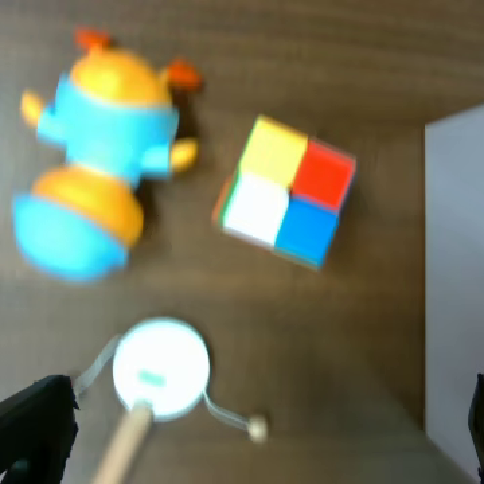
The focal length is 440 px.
Does the cube at (288, 191) fall outside a 20 centimeters radius around the gripper's fingertips?
(A) No (B) Yes
(A) No
Regarding the picture, is the wooden stick at (124, 445) down or up from the cube at (288, 191)?
(A) down (B) up
(A) down
Could you check whether the wooden stick at (124, 445) is right or left of the gripper in this image?
(A) right (B) left
(B) left
